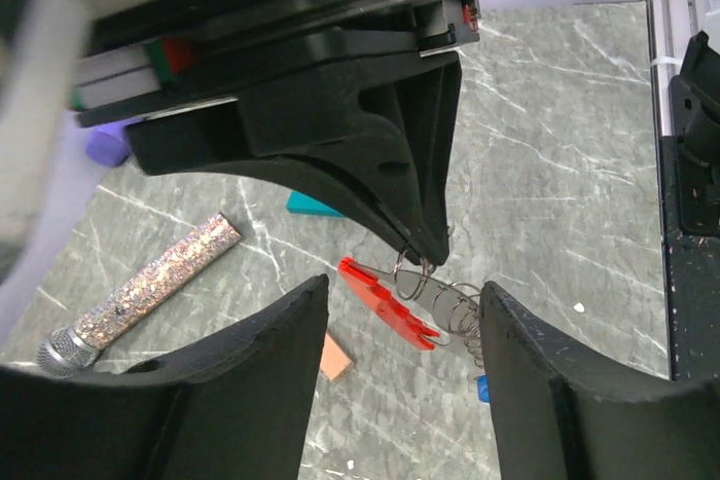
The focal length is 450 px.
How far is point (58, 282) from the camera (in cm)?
54.0
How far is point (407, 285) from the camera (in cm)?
18.4
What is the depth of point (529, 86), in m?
0.539
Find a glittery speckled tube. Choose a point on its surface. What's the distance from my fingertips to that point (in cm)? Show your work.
Where the fingertips would meet: pixel (403, 288), depth ~ 14.9 cm
Glittery speckled tube: pixel (209, 241), depth ~ 48.5 cm
Ahead = object depth - fingertip depth = 48.5 - 14.9 = 33.6 cm
Right of the fingertips ~ -22.7 cm
Down from the fingertips ~ -1.2 cm
Straight-line distance = sqrt(ahead**2 + right**2 + down**2) = sqrt(33.6**2 + (-22.7)**2 + (-1.2)**2) = 40.6 cm
